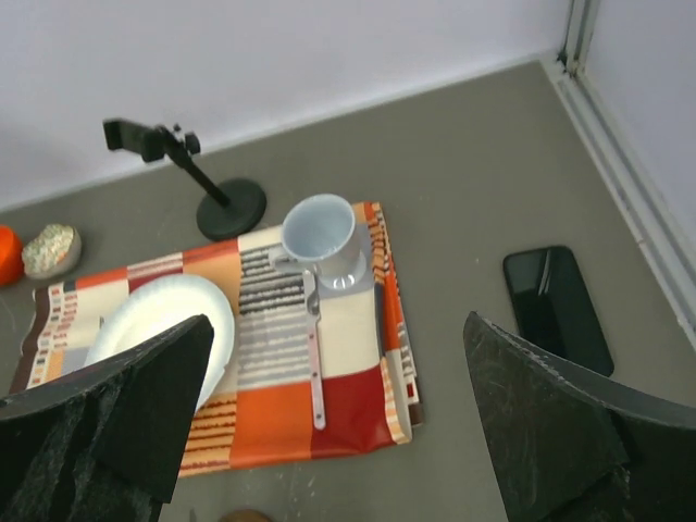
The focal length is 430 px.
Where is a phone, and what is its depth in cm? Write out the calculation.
Pixel: (551, 303)
Opposite edges: (519, 329), (592, 303)
Size in pixels = √((592 - 519)² + (329 - 303)²) = 77 px
True size ≈ 7.8 cm
Distance = focal length × true size / size in pixels = 430 × 7.8 / 77 = 43.6 cm
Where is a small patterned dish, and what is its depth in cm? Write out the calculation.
Pixel: (51, 255)
Opposite edges: (28, 276), (76, 230)
Size in pixels = √((76 - 28)² + (276 - 230)²) = 66 px
True size ≈ 10.0 cm
Distance = focal length × true size / size in pixels = 430 × 10.0 / 66 = 65.2 cm
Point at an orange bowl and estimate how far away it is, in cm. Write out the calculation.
Pixel: (11, 244)
Opposite edges: (11, 228), (11, 282)
Size in pixels = 282 - 228 = 54 px
True size ≈ 8.7 cm
Distance = focal length × true size / size in pixels = 430 × 8.7 / 54 = 69.3 cm
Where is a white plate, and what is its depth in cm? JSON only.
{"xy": [165, 301], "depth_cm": 56.4}
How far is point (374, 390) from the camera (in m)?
0.445
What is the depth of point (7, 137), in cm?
72.0
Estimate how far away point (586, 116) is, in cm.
58.5
